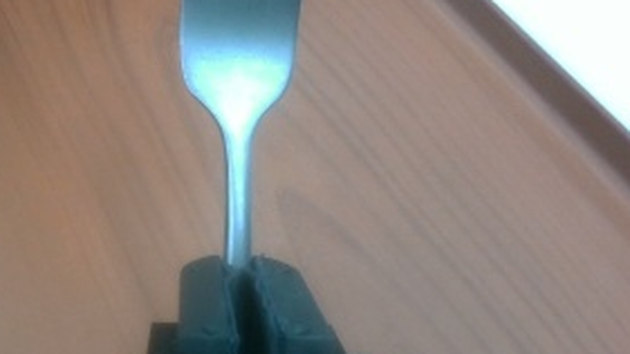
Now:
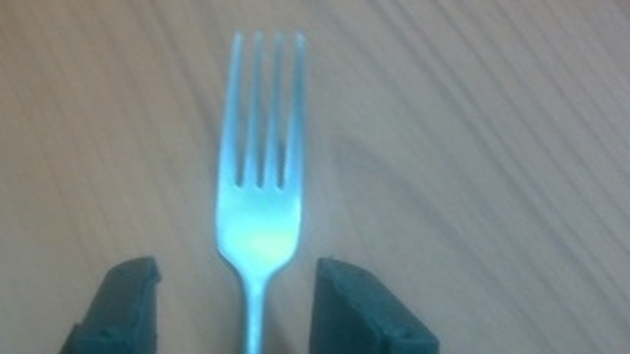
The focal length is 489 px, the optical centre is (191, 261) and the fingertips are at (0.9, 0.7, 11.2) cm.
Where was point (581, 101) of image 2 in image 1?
[457, 155]
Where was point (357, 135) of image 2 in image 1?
[294, 186]
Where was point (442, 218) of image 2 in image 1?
[359, 244]
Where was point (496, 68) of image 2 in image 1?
[394, 134]
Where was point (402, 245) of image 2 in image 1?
[330, 265]
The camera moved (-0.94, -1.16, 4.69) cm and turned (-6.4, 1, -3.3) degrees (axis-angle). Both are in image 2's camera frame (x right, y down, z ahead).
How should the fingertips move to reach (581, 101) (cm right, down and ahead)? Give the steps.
Same point in image 1: (457, 155)
Lens distortion: small
With the camera's turn undone = (457, 155) rotated by (6.4, -1, 3.3) degrees = (461, 113)
Disparity in x = 461 − 581 = -120 px
Pixels from centre = 461 − 191 = 270 px
Depth = (focal length × move right − pixels from centre × move ahead) ÷ disparity = (489 × (-0.94) − 270 × 4.69) ÷ (-120) = (-459.66 − 1266.3) ÷ (-120) = -1725.96 ÷ (-120) = 14.4 cm
Right of the camera = (x − centre x) × depth ÷ focal length = (581 − 191) × 14.4 ÷ 489 = 11.5 cm
Down from the camera = (y − centre y) × depth ÷ focal length = (101 − 261) × 14.4 ÷ 489 = -4.7 cm
Offset = (right, down, depth) − fingertips = (11.5, -4.7, 14.4) − (0.9, 0.7, 11.2) = (10.6, -5.4, 3.2) cm
If I closed now, would that point be between the fingertips? no
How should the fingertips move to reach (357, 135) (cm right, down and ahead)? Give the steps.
Same point in image 1: (294, 186)
Lens distortion: small
With the camera's turn undone = (294, 186) rotated by (6.4, -1, 3.3) degrees = (293, 135)
Disparity in x = 293 − 357 = -64 px
Pixels from centre = 293 − 191 = 102 px
Depth = (focal length × move right − pixels from centre × move ahead) ÷ disparity = (489 × (-0.94) − 102 × 4.69) ÷ (-64) = (-459.66 − 478.38) ÷ (-64) = -938.04 ÷ (-64) = 14.7 cm
Right of the camera = (x − centre x) × depth ÷ focal length = (357 − 191) × 14.7 ÷ 489 = 5.0 cm
Down from the camera = (y − centre y) × depth ÷ focal length = (135 − 261) × 14.7 ÷ 489 = -3.8 cm
Offset = (right, down, depth) − fingertips = (5.0, -3.8, 14.7) − (0.9, 0.7, 11.2) = (4.1, -4.5, 3.5) cm
If I closed now, would that point be between the fingertips? no
